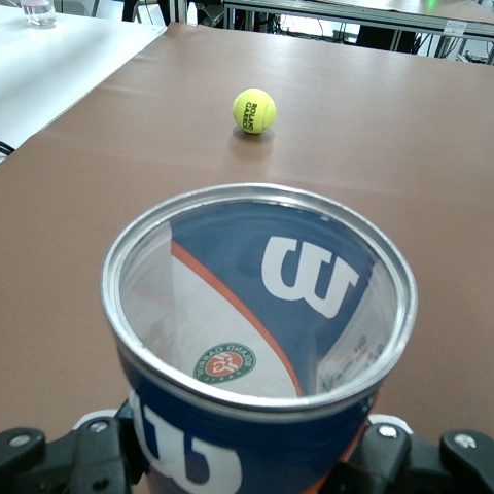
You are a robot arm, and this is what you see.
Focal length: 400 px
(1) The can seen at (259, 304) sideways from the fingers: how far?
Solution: right by 0.3in
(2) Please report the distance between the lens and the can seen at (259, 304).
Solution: approx. 6.0in
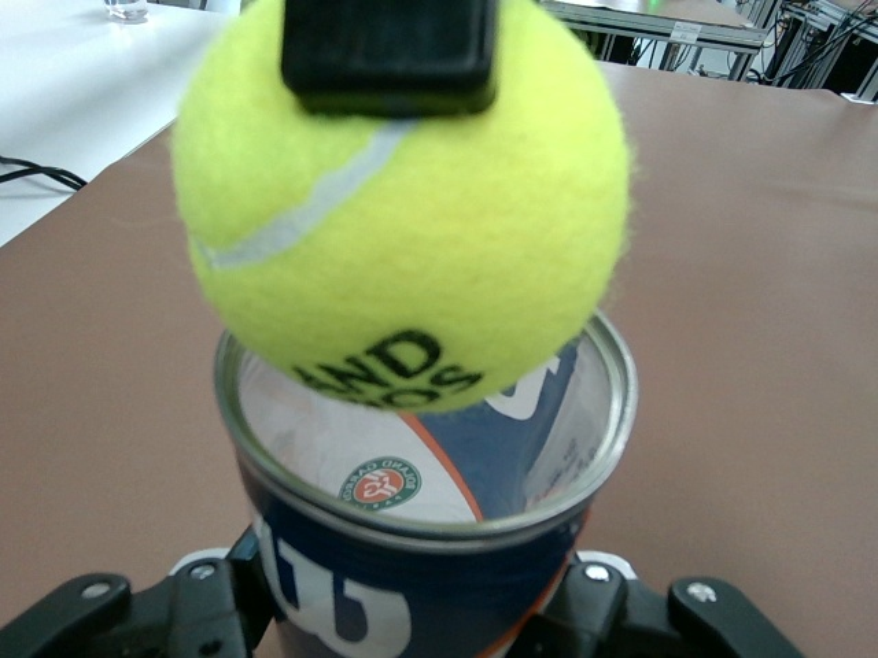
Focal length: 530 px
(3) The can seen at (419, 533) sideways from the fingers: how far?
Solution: right by 0.3in
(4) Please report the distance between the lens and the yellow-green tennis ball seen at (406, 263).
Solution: approx. 2.4in
